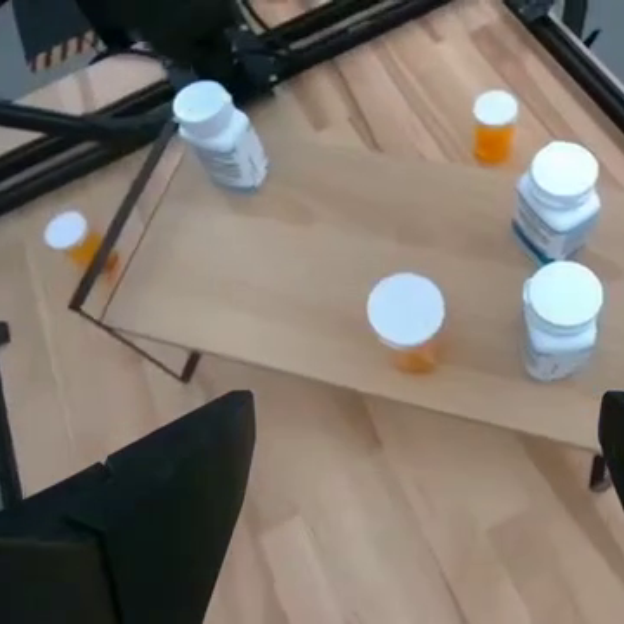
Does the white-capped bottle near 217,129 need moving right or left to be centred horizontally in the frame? right
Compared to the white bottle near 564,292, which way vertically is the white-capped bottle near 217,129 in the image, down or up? up
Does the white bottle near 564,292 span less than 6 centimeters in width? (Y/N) Y
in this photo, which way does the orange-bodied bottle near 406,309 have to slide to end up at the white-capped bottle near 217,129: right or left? left
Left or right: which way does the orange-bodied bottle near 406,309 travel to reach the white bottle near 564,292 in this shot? right
